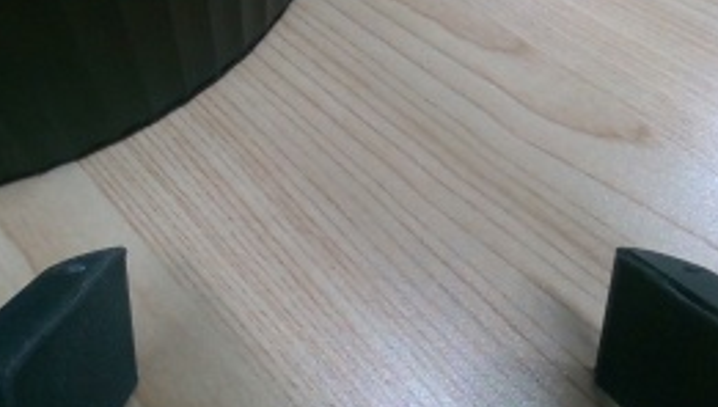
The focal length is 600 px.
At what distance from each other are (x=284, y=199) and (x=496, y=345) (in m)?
0.049

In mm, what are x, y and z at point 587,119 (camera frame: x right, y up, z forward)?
(49, 18, 135)

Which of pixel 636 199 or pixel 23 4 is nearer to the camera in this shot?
pixel 23 4

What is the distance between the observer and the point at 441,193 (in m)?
0.123

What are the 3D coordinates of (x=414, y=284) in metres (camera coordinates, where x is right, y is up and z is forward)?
(0.010, -0.015, 0.111)

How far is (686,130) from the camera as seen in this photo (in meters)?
0.135

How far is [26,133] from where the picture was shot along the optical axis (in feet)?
0.356

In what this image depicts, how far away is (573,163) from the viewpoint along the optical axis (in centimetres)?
12.8

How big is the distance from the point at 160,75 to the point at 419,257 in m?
0.063

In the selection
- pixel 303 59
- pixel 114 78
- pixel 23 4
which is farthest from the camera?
pixel 303 59

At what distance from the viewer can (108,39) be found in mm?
104

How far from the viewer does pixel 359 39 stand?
14.5 centimetres

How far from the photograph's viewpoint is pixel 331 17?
0.149 metres

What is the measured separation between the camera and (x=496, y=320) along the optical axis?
108mm

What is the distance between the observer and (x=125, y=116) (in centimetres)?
12.1

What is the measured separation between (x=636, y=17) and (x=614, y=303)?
9.5cm

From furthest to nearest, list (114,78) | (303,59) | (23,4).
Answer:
1. (303,59)
2. (114,78)
3. (23,4)

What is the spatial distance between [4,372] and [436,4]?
0.425 feet

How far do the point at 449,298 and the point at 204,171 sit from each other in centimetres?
5.5

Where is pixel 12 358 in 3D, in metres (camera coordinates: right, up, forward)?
(-0.035, -0.016, 0.057)

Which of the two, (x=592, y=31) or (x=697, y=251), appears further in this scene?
(x=592, y=31)

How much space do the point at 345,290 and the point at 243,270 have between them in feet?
0.064
